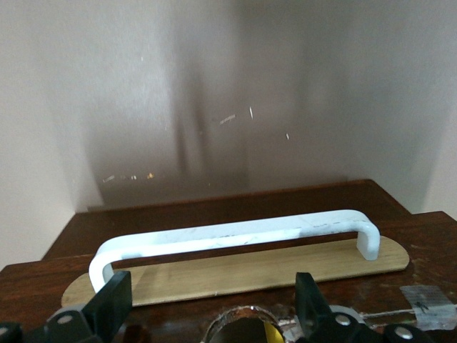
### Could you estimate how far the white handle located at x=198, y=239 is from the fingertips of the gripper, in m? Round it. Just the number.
0.03

